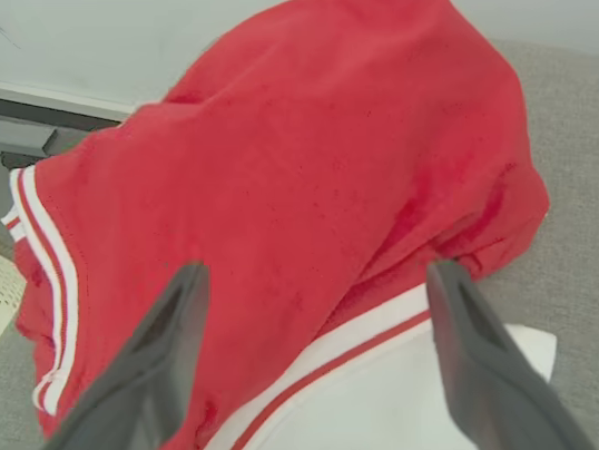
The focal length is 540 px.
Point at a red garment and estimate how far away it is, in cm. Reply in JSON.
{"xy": [323, 167], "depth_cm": 20.2}
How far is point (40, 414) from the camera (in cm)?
22.5
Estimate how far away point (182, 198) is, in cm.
20.6
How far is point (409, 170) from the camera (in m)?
0.209
